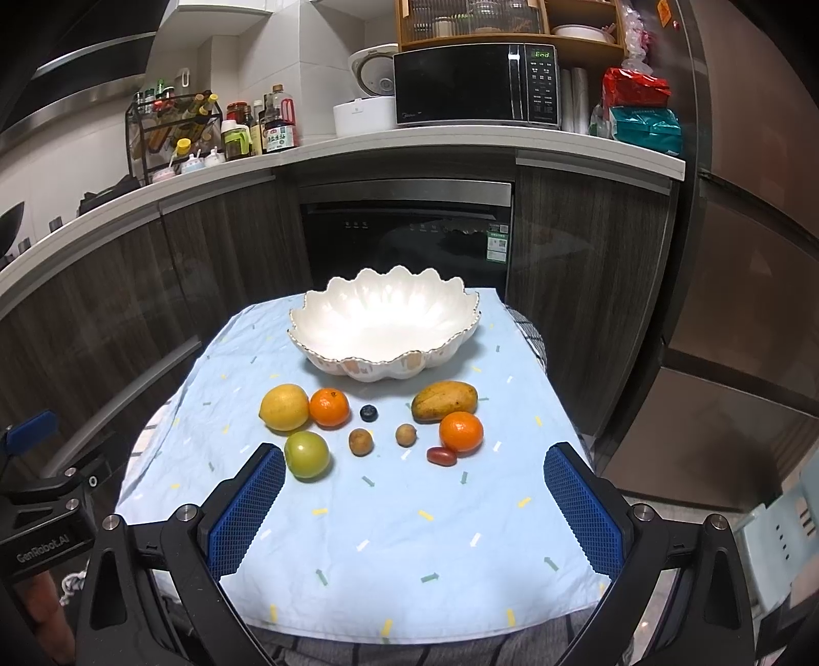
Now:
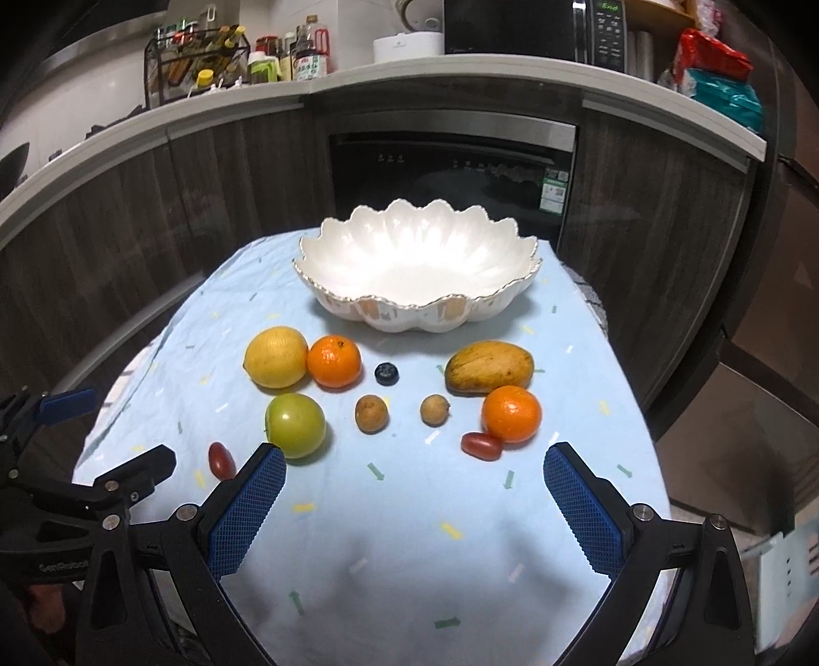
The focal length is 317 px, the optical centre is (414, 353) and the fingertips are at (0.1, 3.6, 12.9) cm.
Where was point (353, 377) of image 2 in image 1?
[344, 418]
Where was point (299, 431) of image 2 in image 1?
[311, 457]
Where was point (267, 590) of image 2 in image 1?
[297, 572]
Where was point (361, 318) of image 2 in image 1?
[346, 374]
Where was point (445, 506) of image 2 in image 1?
[419, 500]
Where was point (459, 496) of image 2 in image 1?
[429, 492]
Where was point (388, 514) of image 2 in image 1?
[380, 509]
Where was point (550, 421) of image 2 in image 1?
[492, 434]
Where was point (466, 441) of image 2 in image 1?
[430, 454]
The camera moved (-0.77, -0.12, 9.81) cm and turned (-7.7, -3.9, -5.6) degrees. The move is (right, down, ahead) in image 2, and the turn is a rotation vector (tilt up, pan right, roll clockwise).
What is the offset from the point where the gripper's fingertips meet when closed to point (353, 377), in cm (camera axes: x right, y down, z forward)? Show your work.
Same point in image 1: (344, 418)
Lens distortion: too large to triangulate
Estimated depth ≈ 26.7 cm
Right of the camera = (x - centre x) * depth / focal length = (353 - 414) * 26.7 / 317 = -5.1 cm
Down from the camera = (y - centre y) * depth / focal length = (377 - 353) * 26.7 / 317 = 2.0 cm
Offset = (right, down, depth) - fingertips = (-5.1, 2.0, 26.7) - (0.1, 3.6, 12.9) = (-5.2, -1.6, 13.8) cm
Would the fingertips close on that exact spot? no
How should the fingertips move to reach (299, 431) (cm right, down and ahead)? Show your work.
Same point in image 1: (311, 457)
Lens distortion: too large to triangulate
Estimated depth ≈ 19.9 cm
Right of the camera ≈ -7.8 cm
Down from the camera ≈ 5.3 cm
Offset = (right, down, depth) - fingertips = (-7.8, 5.3, 19.9) - (0.1, 3.6, 12.9) = (-7.9, 1.7, 7.0) cm
Would the fingertips close on that exact spot? no
